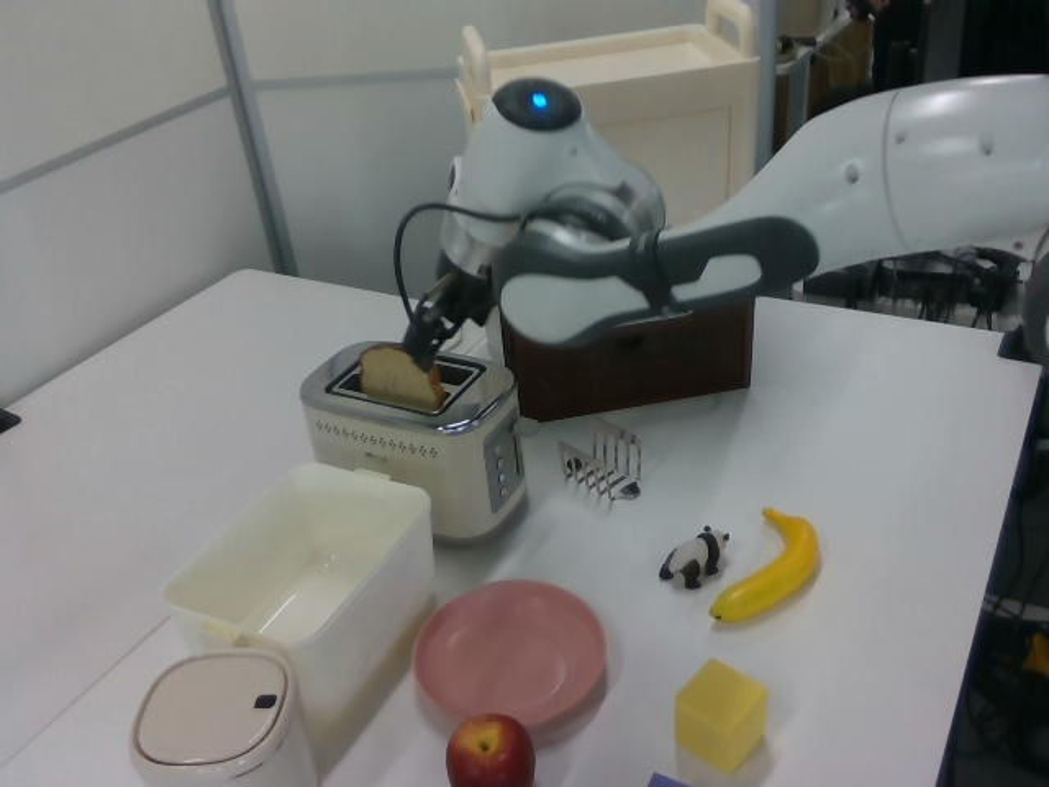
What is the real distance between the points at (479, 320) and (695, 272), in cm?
42.8
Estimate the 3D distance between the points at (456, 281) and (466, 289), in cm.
1.2
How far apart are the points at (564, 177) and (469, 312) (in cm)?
21.9
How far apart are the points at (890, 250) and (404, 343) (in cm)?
48.6
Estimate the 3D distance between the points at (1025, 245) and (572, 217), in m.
0.319
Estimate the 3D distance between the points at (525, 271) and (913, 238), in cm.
27.5
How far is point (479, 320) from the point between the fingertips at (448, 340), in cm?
4.4
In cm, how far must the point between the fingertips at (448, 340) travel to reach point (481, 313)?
4.6
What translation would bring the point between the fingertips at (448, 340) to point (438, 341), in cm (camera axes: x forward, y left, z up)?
-7.4, 0.4, -0.6
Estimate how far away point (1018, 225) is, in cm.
62.6
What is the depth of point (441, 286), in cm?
95.9
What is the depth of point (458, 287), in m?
0.942
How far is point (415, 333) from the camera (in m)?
0.971
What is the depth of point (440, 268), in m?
0.953
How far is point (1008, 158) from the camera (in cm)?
59.8
